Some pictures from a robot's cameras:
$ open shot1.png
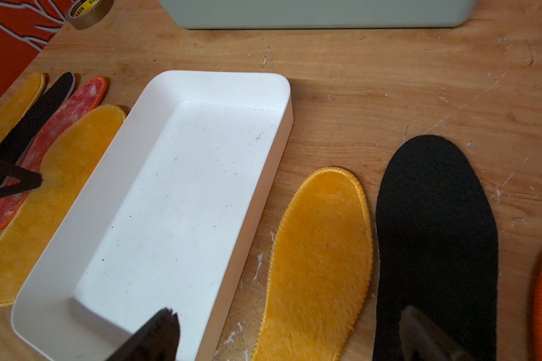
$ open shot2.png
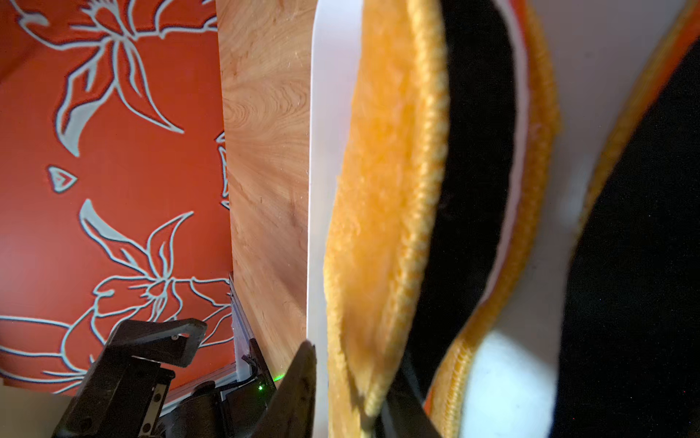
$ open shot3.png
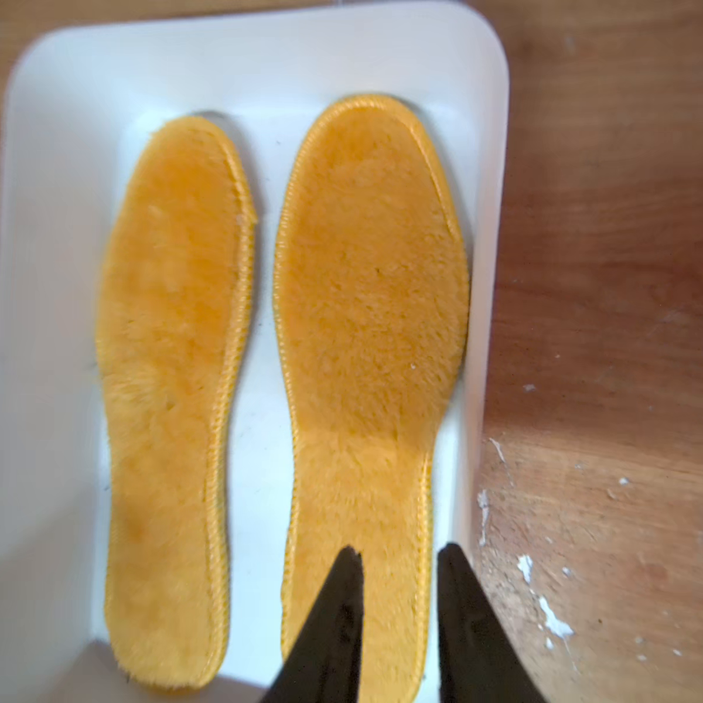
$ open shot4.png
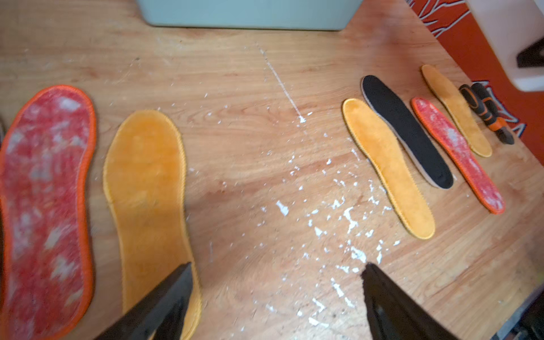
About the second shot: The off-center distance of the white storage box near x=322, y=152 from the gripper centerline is 1.1 centimeters left.
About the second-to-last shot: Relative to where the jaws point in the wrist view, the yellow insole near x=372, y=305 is 3.1 centimeters up.
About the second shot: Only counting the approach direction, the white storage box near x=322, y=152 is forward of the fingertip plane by 6.0 centimeters.
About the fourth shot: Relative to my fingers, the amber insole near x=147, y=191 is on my left.
